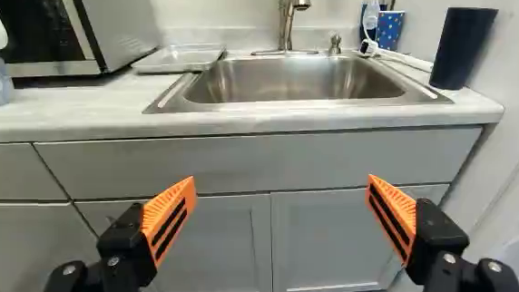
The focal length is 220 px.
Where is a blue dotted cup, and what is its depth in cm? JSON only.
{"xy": [387, 30], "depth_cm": 75.4}
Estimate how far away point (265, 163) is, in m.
0.46
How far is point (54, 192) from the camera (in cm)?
47.2
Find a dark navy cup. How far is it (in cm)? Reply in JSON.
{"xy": [463, 50], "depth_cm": 45.8}
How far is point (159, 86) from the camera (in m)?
0.55
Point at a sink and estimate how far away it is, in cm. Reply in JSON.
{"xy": [289, 81], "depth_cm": 84.3}
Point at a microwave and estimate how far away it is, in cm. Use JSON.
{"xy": [44, 2], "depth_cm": 44.9}
